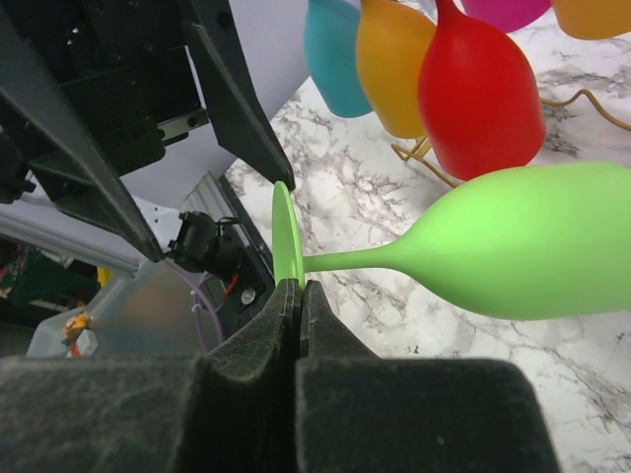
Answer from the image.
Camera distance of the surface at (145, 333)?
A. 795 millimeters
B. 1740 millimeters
A
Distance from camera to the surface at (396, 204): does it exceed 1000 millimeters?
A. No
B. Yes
A
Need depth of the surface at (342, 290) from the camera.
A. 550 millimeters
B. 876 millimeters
A
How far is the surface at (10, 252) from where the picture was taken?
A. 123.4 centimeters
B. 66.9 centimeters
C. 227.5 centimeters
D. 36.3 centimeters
C
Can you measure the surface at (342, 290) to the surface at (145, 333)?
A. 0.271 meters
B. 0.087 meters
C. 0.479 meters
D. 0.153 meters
C
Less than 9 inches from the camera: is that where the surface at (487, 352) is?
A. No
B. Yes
A
